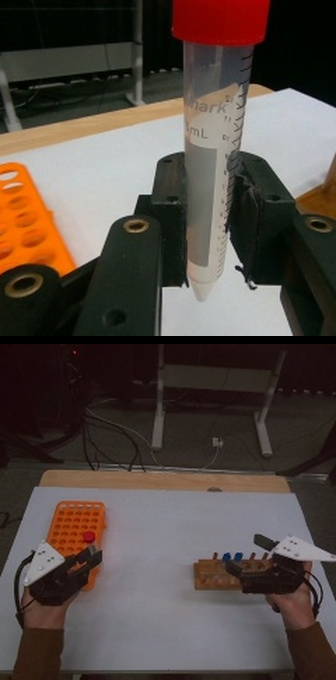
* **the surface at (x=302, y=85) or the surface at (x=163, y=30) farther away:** The surface at (x=163, y=30)
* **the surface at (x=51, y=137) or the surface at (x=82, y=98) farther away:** The surface at (x=82, y=98)
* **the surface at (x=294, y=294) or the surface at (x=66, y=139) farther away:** The surface at (x=66, y=139)
